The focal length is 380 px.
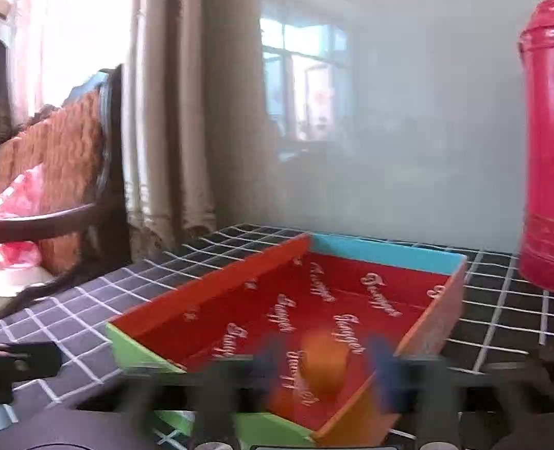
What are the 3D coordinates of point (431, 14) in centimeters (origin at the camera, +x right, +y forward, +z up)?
(21.5, 47.5, 31.5)

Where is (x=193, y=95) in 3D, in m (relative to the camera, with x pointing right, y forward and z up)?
(-0.161, 0.692, 0.244)

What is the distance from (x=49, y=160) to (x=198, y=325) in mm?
1021

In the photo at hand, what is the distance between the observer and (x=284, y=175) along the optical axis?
27.36 inches

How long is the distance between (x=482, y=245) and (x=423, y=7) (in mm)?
365

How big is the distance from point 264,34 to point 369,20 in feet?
0.695

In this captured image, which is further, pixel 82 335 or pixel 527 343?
pixel 82 335

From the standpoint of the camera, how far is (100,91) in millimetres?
826

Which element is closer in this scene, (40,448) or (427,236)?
(40,448)

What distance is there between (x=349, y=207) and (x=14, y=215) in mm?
1051

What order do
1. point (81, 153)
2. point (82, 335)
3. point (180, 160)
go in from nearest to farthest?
point (82, 335), point (180, 160), point (81, 153)

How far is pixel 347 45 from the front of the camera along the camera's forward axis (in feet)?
1.872

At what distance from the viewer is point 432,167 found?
52.5 centimetres

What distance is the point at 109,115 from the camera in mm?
799

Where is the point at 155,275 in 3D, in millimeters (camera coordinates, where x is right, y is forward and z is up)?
(-159, 482, -63)

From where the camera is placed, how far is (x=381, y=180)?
0.580m

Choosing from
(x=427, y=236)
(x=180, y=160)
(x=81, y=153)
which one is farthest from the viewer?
(x=81, y=153)

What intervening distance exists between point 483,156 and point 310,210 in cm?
30.9

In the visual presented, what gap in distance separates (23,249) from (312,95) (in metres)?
0.927

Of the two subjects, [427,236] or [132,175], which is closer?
[427,236]

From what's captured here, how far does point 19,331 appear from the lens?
33.6 centimetres

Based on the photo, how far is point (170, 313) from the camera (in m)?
0.267

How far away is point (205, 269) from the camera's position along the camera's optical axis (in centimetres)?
49.0
